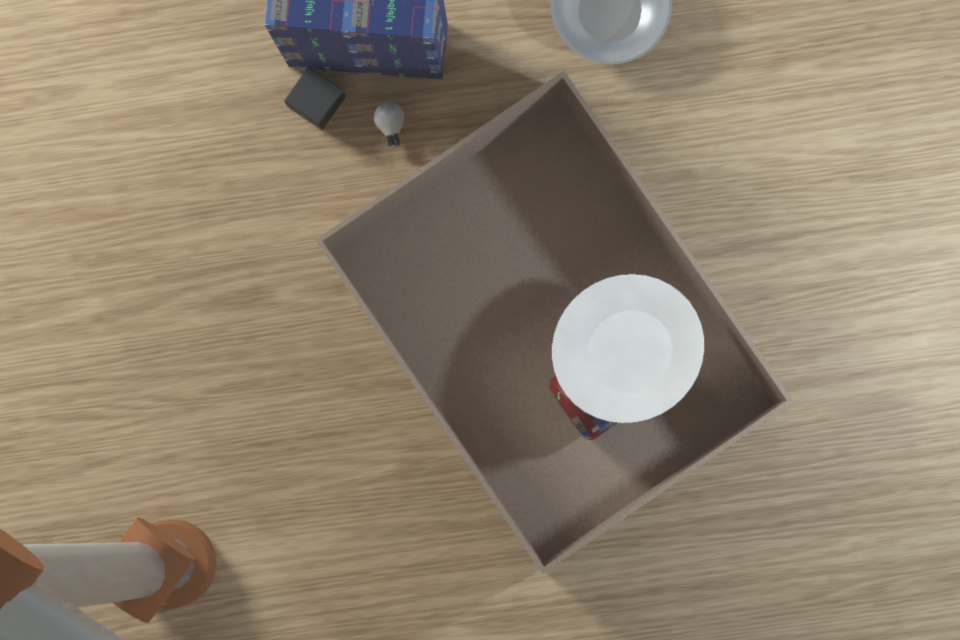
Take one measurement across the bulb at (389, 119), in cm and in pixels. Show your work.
Physical span: about 4.8 cm
Opposite edges: (389, 102), (389, 148)
Span in pixels = 148 - 102 = 46 px
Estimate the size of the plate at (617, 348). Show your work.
Physical span: about 15.2 cm
Opposite edges: (552, 348), (703, 348)
Span in pixels = 703 - 552 = 151 px
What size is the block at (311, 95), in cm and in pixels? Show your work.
Physical span: about 4.9 cm
Opposite edges: (295, 85), (334, 111)
Span in pixels = sqrt((334 - 295)^2 + (111 - 85)^2) = 47 px
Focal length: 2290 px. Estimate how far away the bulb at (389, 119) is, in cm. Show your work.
Distance = focal length * physical span / span in pixels = 2290 * 4.8 / 46 = 239.0 cm
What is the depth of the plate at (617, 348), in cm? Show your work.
Distance = focal length * physical span / span in pixels = 2290 * 15.2 / 151 = 230.5 cm
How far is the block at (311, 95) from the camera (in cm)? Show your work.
Distance = focal length * physical span / span in pixels = 2290 * 4.9 / 47 = 238.7 cm
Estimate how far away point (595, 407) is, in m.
2.280
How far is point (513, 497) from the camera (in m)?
2.372
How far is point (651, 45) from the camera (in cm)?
236.7
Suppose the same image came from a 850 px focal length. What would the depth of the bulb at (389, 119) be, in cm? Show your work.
Distance = focal length * physical span / span in pixels = 850 * 4.8 / 46 = 88.7 cm
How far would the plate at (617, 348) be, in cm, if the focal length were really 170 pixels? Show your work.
Distance = focal length * physical span / span in pixels = 170 * 15.2 / 151 = 17.1 cm
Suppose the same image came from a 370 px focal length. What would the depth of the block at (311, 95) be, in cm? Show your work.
Distance = focal length * physical span / span in pixels = 370 * 4.9 / 47 = 38.6 cm
